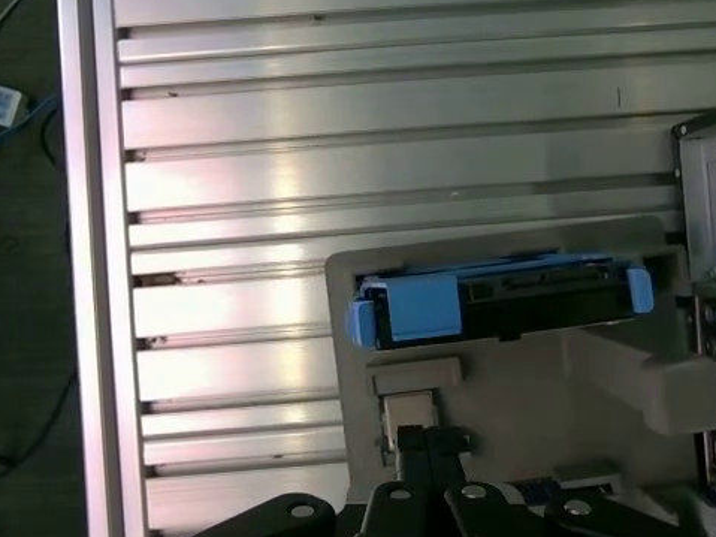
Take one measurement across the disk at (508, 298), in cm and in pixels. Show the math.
True size ≈ 11.0 cm
Opposite edges: (352, 319), (652, 280)
Apparent size = √((652 - 352)² + (319 - 280)²) = 303 px
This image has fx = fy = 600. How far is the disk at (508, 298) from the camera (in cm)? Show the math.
Distance from the camera = focal length × true size / apparent size = 600 × 11.0 / 303 = 21.8 cm
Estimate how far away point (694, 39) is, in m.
0.39
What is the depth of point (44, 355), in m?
1.17
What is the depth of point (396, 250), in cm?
37.2
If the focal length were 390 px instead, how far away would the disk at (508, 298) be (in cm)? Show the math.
Distance from the camera = focal length × true size / apparent size = 390 × 11.0 / 303 = 14.2 cm
